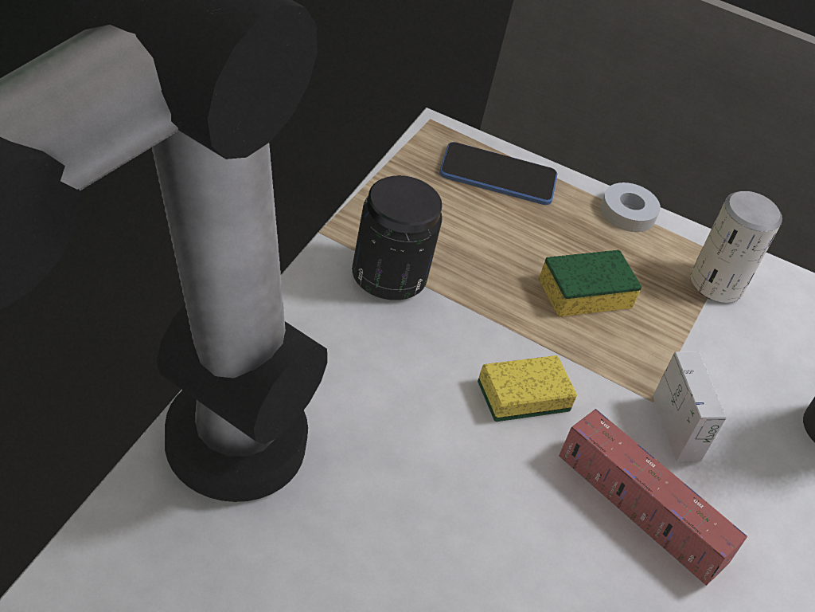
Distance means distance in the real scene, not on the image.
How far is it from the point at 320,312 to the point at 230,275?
397 mm

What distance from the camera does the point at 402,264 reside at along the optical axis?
1209mm

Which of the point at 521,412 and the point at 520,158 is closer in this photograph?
the point at 521,412

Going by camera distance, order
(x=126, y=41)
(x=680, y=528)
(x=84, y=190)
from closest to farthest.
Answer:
(x=126, y=41), (x=680, y=528), (x=84, y=190)

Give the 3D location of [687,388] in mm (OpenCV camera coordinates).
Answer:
(279, 82, 1139)

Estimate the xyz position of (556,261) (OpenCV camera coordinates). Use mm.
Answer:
(168, -50, 1289)

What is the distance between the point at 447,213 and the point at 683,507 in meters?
0.477

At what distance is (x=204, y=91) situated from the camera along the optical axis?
0.639 meters

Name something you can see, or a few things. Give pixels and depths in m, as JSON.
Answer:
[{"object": "box", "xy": [688, 406], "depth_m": 1.135}, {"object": "can", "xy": [735, 246], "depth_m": 1.277}]

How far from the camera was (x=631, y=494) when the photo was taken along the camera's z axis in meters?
1.086

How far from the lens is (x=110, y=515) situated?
1.012 metres

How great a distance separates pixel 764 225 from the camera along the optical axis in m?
1.256

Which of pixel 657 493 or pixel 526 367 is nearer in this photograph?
pixel 657 493

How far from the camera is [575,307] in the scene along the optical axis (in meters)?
1.274

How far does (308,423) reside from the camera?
1119mm

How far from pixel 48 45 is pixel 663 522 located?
6.272ft

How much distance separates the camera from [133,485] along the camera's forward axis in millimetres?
1038

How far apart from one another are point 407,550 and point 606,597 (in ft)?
0.609
